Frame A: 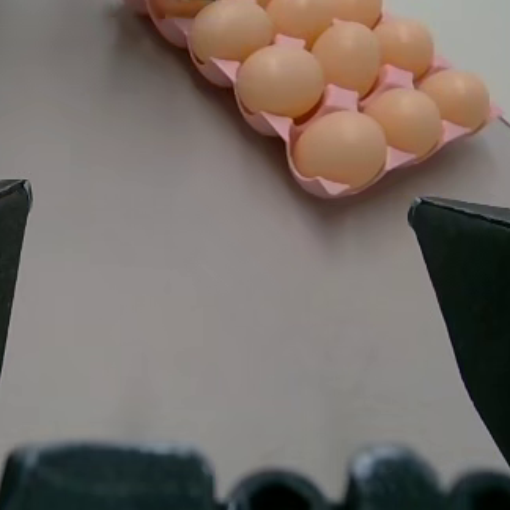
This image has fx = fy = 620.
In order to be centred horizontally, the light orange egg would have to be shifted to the left.
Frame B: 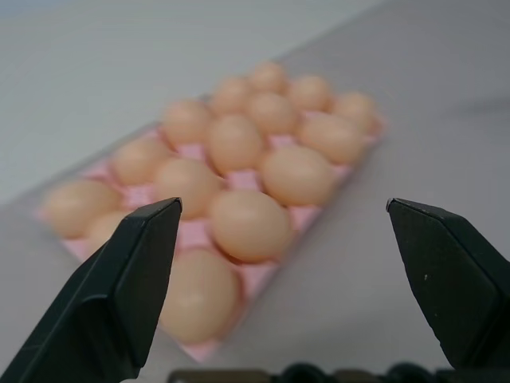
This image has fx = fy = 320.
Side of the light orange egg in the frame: left.
